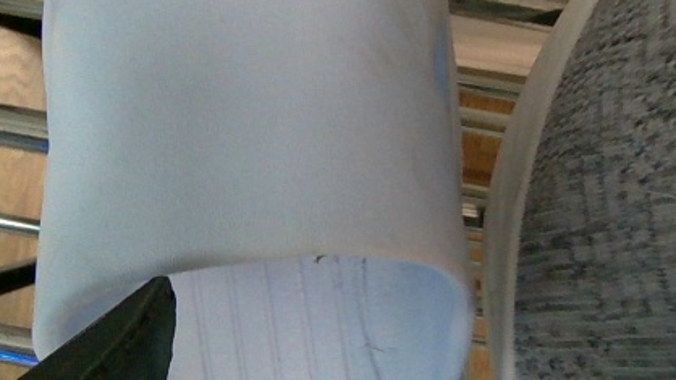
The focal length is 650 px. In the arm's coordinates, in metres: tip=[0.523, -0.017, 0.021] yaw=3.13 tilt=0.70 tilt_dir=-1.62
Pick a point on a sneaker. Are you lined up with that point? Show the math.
Sneaker: pixel (665, 180)
Spot straight below the gripper: (421, 291)
Offset right in the picture ≈ 0.039 m
Offset up in the picture ≈ 0.019 m
Picture right, in the arm's axes = (cos(yaw), sin(yaw)) = (cos(3.13), sin(3.13)) = (-1.000, 0.012)
Picture up, in the arm's axes = (-sin(yaw), cos(yaw)) = (-0.012, -1.000)
Move = offset right * picture right + offset up * picture up = 0.039 * (-1.000, 0.012) + 0.019 * (-0.012, -1.000) = (-0.039, -0.019) m
Goal = tip + move = (0.523, -0.017) + (-0.039, -0.019) = (0.484, -0.036) m
Distance to move = sqrt((-0.039)^2 + (-0.019)^2) = 0.043 m
Lined up (within 0.02 m)? 0.043 >= 0.02, so no
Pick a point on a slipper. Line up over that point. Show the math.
Slipper: pixel (253, 68)
Spot straight below the gripper: (421, 291)
Offset right in the picture ≈ -0.033 m
Offset up in the picture ≈ 0.041 m
Picture right, in the arm's axes = (cos(yaw), sin(yaw)) = (cos(3.13), sin(3.13)) = (-1.000, 0.012)
Picture up, in the arm's axes = (-sin(yaw), cos(yaw)) = (-0.012, -1.000)
Move = offset right * picture right + offset up * picture up = -0.033 * (-1.000, 0.012) + 0.041 * (-0.012, -1.000) = (0.033, -0.041) m
Goal = tip + move = (0.523, -0.017) + (0.033, -0.041) = (0.556, -0.058) m
Distance to move = sqrt(0.033^2 + (-0.041)^2) = 0.053 m
Lined up already (within 0.02 m)? 0.053 >= 0.02, so no
